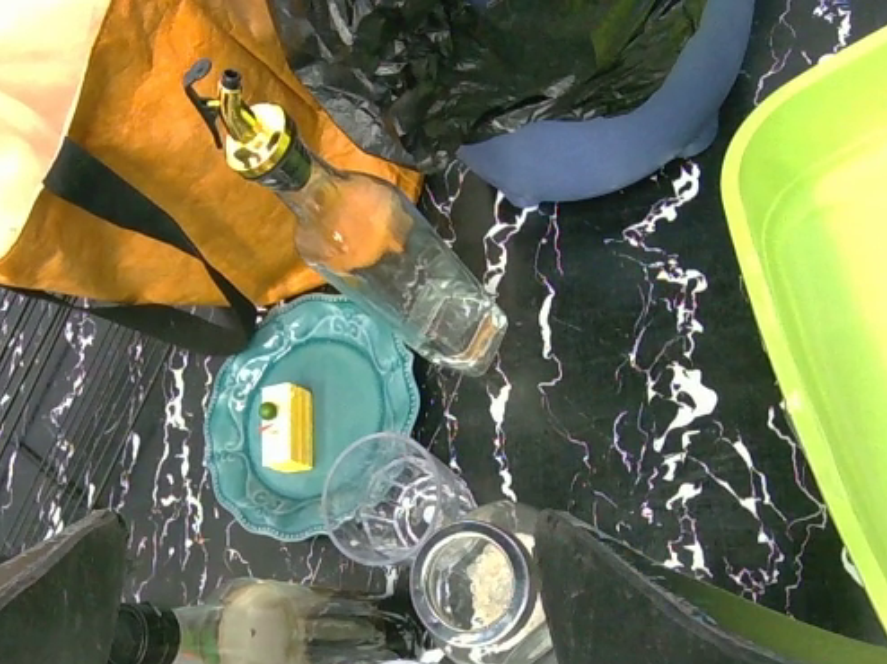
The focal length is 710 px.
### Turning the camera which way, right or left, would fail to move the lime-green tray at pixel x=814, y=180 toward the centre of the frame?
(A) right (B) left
(B) left

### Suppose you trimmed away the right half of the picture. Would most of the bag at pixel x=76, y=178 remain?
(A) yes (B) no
(A) yes

